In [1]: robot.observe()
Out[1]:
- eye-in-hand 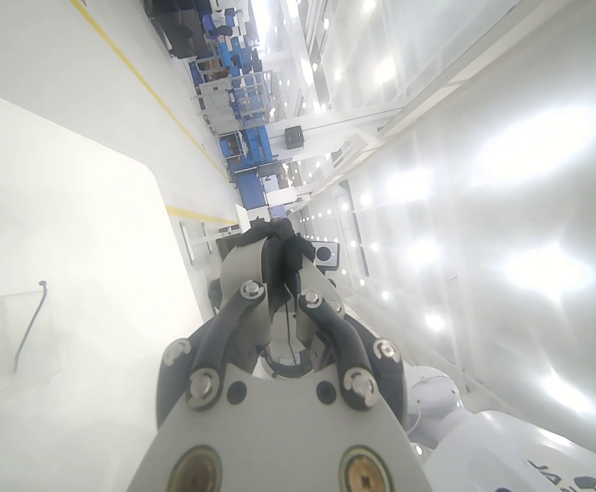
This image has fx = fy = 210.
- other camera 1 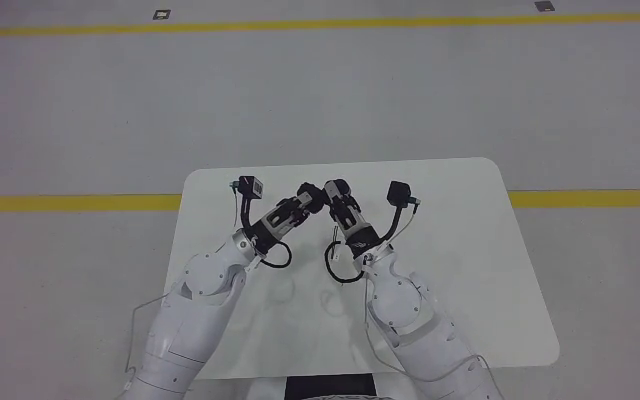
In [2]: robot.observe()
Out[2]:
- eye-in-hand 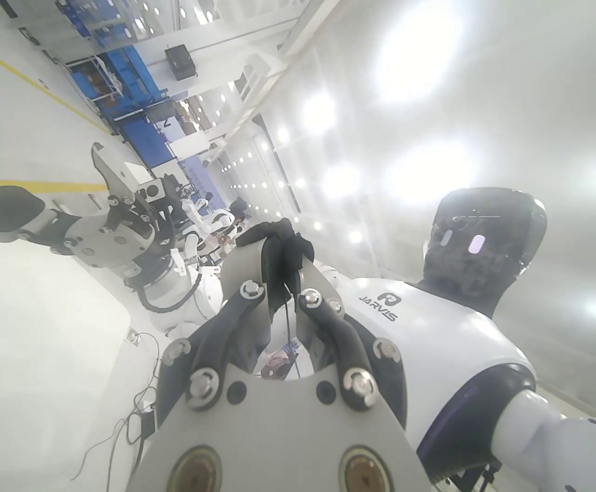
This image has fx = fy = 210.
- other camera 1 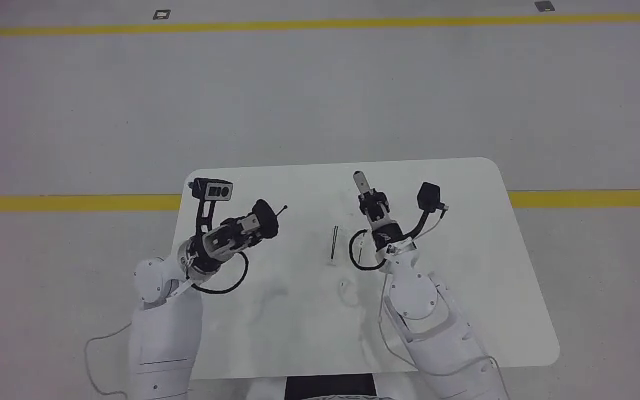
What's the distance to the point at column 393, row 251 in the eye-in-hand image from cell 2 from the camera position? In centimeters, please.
507 centimeters.
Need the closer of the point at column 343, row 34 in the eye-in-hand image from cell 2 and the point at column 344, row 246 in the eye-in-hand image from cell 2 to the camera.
The point at column 343, row 34 in the eye-in-hand image from cell 2.
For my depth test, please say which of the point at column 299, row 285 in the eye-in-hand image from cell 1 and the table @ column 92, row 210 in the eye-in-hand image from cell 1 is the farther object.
The table @ column 92, row 210 in the eye-in-hand image from cell 1.
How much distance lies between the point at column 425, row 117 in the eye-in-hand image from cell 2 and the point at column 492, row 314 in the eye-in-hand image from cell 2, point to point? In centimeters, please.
439 centimeters.
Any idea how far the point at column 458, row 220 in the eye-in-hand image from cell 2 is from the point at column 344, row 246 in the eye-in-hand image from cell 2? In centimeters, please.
590 centimeters.
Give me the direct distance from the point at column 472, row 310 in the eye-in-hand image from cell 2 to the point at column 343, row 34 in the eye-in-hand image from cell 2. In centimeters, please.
539 centimeters.
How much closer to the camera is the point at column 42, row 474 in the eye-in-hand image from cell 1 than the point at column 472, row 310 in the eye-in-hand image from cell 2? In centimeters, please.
13 centimeters.
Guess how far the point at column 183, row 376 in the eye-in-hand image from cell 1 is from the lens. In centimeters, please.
7 centimeters.
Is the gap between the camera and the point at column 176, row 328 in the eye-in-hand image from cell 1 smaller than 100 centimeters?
Yep.
